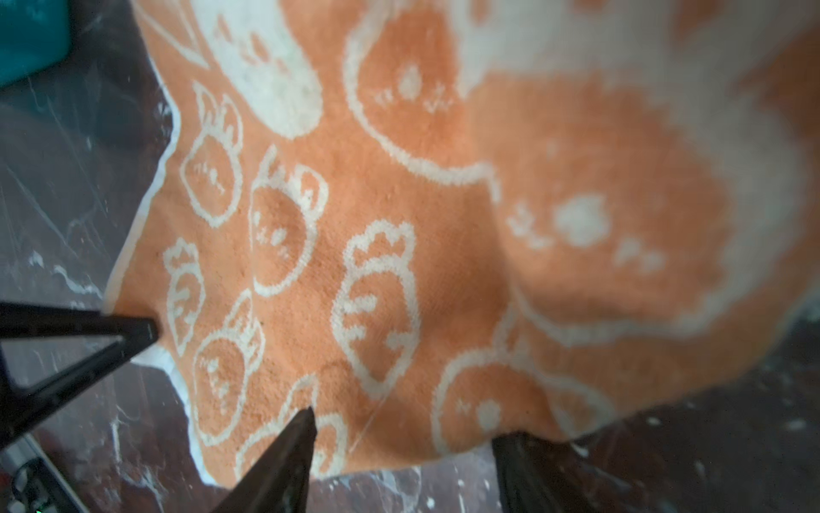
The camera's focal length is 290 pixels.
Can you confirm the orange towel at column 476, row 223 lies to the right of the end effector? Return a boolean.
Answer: True
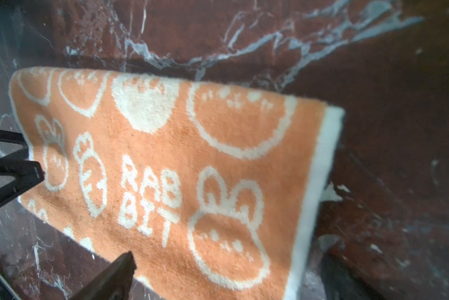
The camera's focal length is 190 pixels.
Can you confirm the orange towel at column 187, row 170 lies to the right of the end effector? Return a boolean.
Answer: False
